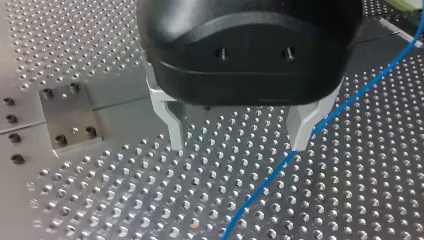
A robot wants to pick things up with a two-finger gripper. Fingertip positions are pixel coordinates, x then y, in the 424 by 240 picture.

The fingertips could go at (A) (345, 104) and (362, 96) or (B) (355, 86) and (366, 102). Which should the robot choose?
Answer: B

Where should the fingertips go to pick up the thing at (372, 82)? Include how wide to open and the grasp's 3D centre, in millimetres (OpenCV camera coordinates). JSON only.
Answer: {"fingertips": [[355, 86], [372, 97]], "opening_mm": 27, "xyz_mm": [214, -54, 441]}

